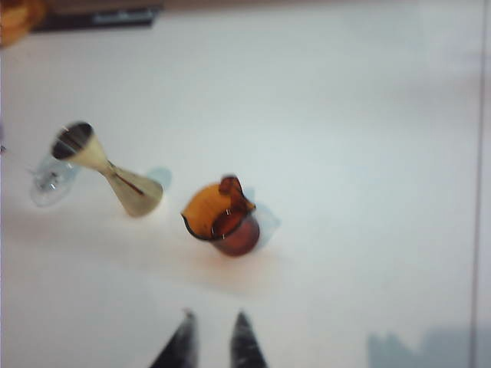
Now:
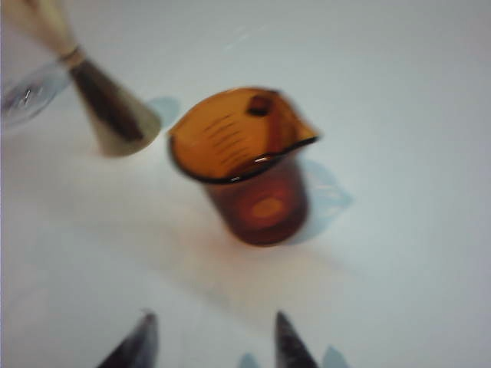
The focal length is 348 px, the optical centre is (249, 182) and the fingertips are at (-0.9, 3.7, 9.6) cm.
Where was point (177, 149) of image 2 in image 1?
[188, 223]
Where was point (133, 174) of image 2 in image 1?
[154, 226]
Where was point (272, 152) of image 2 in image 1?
[235, 205]
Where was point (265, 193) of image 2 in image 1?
[236, 235]
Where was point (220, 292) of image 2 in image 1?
[221, 286]
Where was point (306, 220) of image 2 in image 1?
[259, 238]
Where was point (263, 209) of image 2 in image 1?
[238, 243]
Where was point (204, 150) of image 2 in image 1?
[201, 217]
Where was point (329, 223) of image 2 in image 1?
[271, 237]
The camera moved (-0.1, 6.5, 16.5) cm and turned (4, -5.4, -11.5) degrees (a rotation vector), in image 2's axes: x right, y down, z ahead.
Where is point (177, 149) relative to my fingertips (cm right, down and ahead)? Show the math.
Same point in image 1: (188, 223)
Lens distortion: small
Without the rotation = (188, 223) rotated by (-4, 5.4, 11.5) degrees = (211, 237)
Disparity in y = 237 - 149 = 88 px
Pixels from centre = 237 - 182 = 55 px
Depth = (focal length * move down - pixels from centre * move ahead) / disparity = (348 * 6.5 - 55 * 16.5) / 88 = (2262 - 907.5) / 88 = 1354.5 / 88 = 15.4 cm
Right of the camera = (x - centre x) * depth / focal length = (177 - 249) * 15.4 / 348 = -3.2 cm
Down from the camera = (y - centre y) * depth / focal length = (149 - 182) * 15.4 / 348 = -1.5 cm
From the fingertips = (right, down, depth) - fingertips = (-3.2, -1.5, 15.4) - (-0.9, 3.7, 9.6) = (-2.3, -5.2, 5.8) cm
Is that point where the fingertips would close? no
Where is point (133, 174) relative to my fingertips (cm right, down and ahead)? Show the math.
Same point in image 1: (154, 226)
Lens distortion: small
Without the rotation = (154, 226) rotated by (-4, 5.4, 11.5) degrees = (178, 233)
Disparity in y = 233 - 174 = 59 px
Pixels from centre = 233 - 182 = 51 px
Depth = (focal length * move down - pixels from centre * move ahead) / disparity = (348 * 6.5 - 51 * 16.5) / 59 = (2262 - 841.5) / 59 = 1420.5 / 59 = 24.1 cm
Right of the camera = (x - centre x) * depth / focal length = (133 - 249) * 24.1 / 348 = -8.0 cm
Down from the camera = (y - centre y) * depth / focal length = (174 - 182) * 24.1 / 348 = -0.6 cm
From the fingertips = (right, down, depth) - fingertips = (-8.0, -0.6, 24.1) - (-0.9, 3.7, 9.6) = (-7.1, -4.3, 14.5) cm
Is that point where the fingertips would close? no
